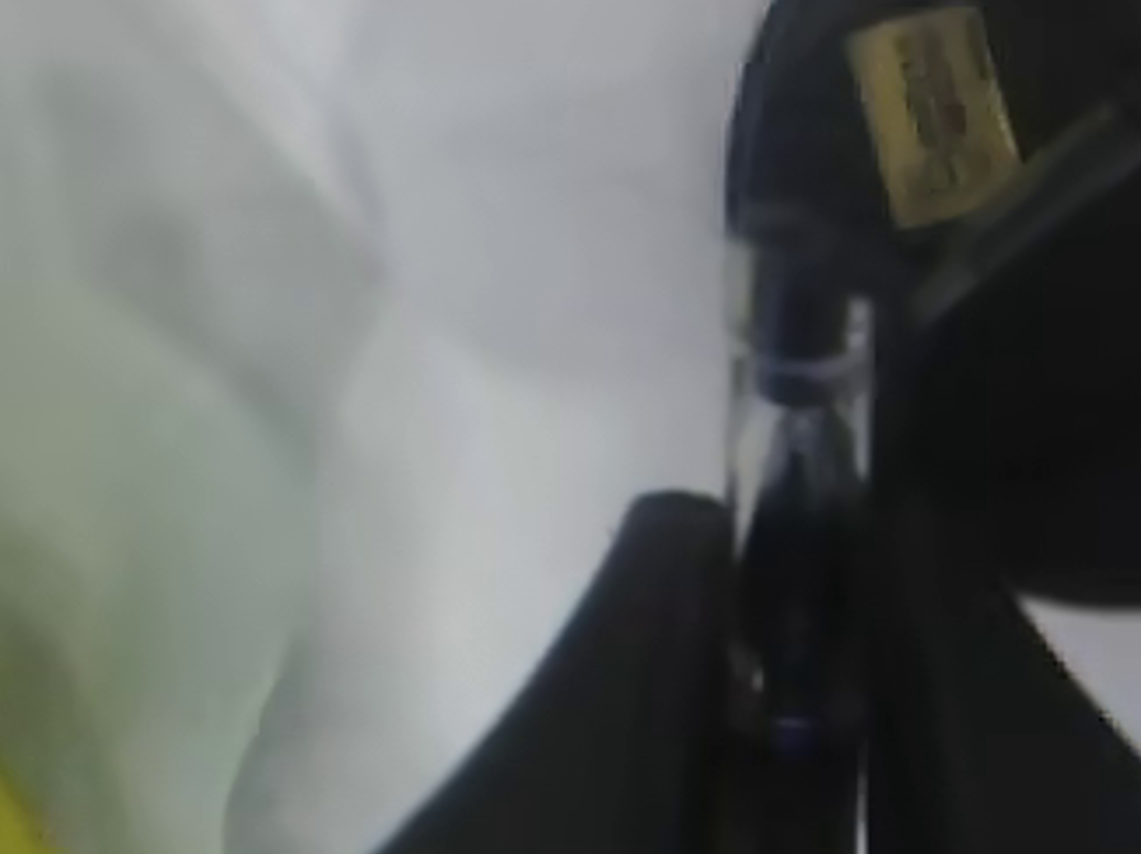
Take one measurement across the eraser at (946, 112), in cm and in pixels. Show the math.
True size ≈ 2.1 cm
Opposite edges: (868, 134), (1003, 97)
Size in pixels = √((1003 − 868)² + (134 − 97)²) = 140 px
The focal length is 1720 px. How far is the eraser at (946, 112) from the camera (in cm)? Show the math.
Depth = focal length × true size / size in pixels = 1720 × 2.1 / 140 = 25.8 cm
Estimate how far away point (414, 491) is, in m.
0.276
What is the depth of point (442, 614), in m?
0.275
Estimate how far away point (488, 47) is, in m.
0.281
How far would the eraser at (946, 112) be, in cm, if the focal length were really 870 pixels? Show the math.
Depth = focal length × true size / size in pixels = 870 × 2.1 / 140 = 13.1 cm
